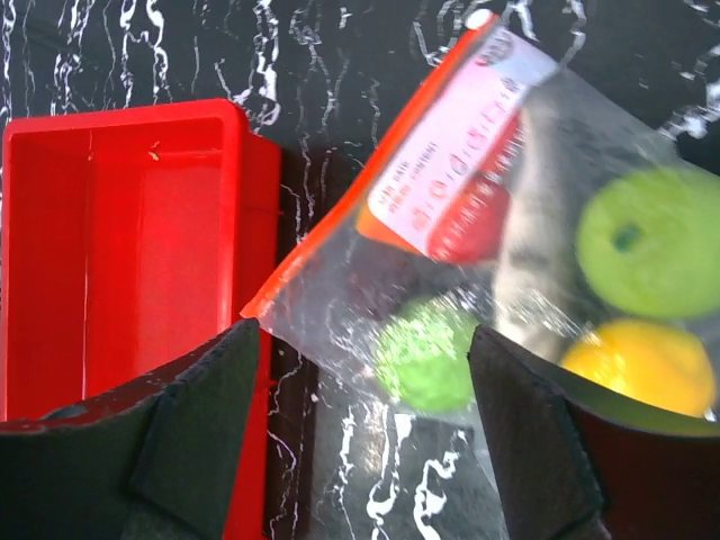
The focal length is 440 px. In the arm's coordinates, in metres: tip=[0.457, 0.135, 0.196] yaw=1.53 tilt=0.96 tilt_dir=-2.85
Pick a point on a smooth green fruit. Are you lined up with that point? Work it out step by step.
Smooth green fruit: at (648, 231)
Going straight down, the gripper lands at: (445, 310)
Offset right in the image ≈ 0.100 m
Offset up in the image ≈ 0.040 m
Image right, in the arm's axes = (cos(yaw), sin(yaw)) = (cos(1.53), sin(1.53)) = (0.041, 0.999)
Image up, in the arm's axes = (-sin(yaw), cos(yaw)) = (-0.999, 0.041)
Move = offset right × image right + offset up × image up = 0.100 × (0.041, 0.999) + 0.040 × (-0.999, 0.041) = (-0.036, 0.102) m
Target = tip + move = (0.457, 0.135) + (-0.036, 0.102) = (0.421, 0.237) m
Length of the move = √((-0.036)² + 0.102²) = 0.108 m
Lined up (within 0.02 m)? 0.108 ≥ 0.02, so no
